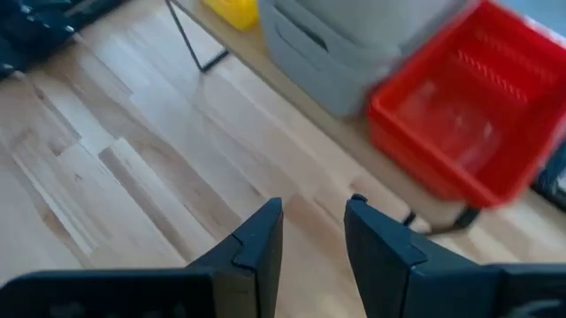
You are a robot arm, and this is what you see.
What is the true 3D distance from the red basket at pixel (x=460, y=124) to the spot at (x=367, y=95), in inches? 4.5 inches.
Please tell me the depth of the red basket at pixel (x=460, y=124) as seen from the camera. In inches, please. 11.0 inches.
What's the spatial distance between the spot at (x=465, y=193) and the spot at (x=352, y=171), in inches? 8.8 inches.
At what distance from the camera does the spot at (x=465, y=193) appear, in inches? 7.8 inches.
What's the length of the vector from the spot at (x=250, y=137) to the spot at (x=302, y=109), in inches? 6.5 inches.
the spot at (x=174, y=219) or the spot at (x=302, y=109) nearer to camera The spot at (x=302, y=109).
